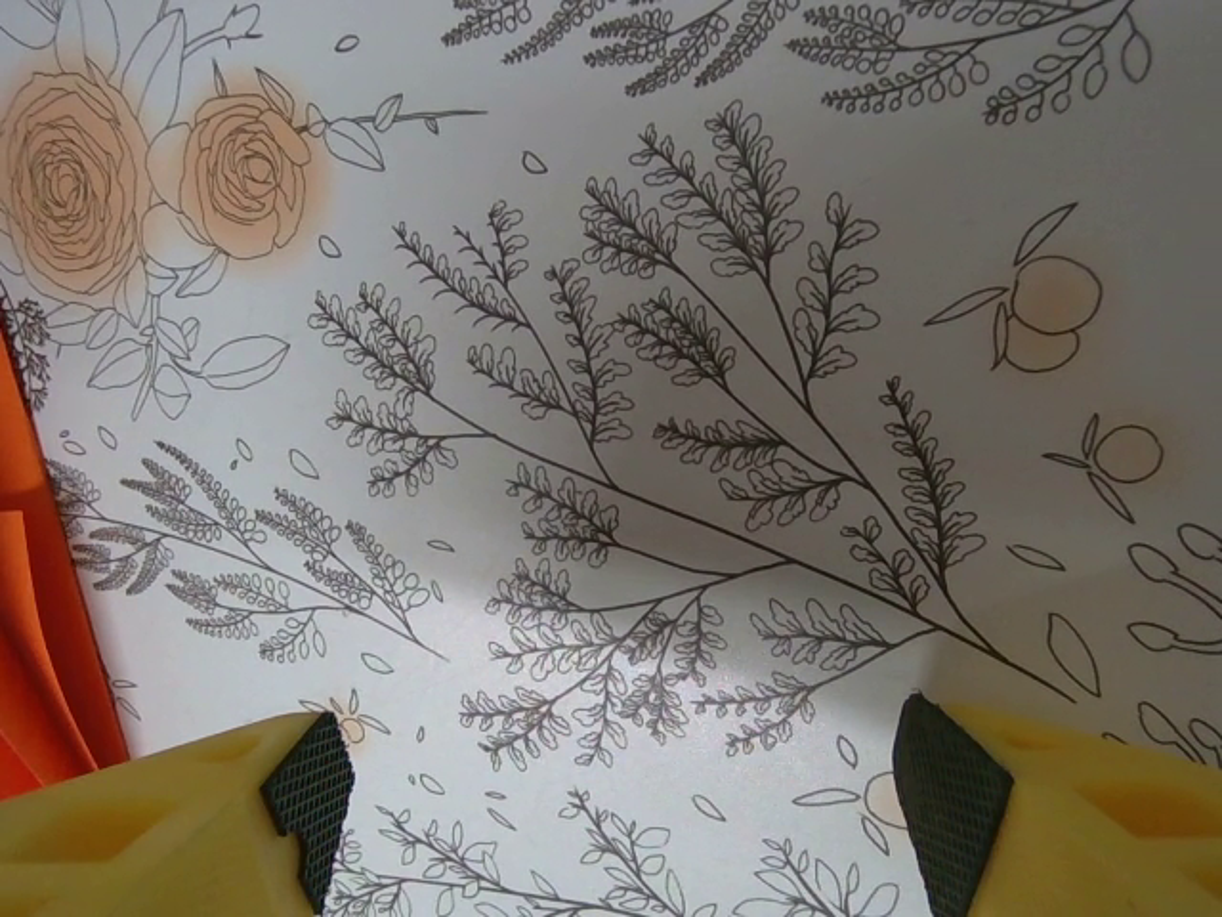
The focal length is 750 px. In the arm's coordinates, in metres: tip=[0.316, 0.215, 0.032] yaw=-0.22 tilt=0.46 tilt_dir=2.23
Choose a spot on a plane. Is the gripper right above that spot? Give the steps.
Plane: pixel (29, 631)
Where the gripper would land: (670, 677)
Offset right in the picture ≈ -0.133 m
Offset up in the picture ≈ -0.007 m, ignoring height (the point only appears above the landing spot because of the viewpoint)
Picture right, in the arm's axes = (cos(yaw), sin(yaw)) = (cos(-0.22), sin(-0.22)) = (0.976, -0.218)
Picture up, in the arm's axes = (-sin(yaw), cos(yaw)) = (0.218, 0.976)
Move = offset right * picture right + offset up * picture up = -0.133 * (0.976, -0.218) + (-0.007) * (0.218, 0.976) = (-0.131, 0.022) m
Goal = tip + move = (0.316, 0.215) + (-0.131, 0.022) = (0.185, 0.237) m
Distance to move = sqrt((-0.131)^2 + 0.022^2) = 0.133 m
Lined up (within 0.02 m)? 0.133 >= 0.02, so no
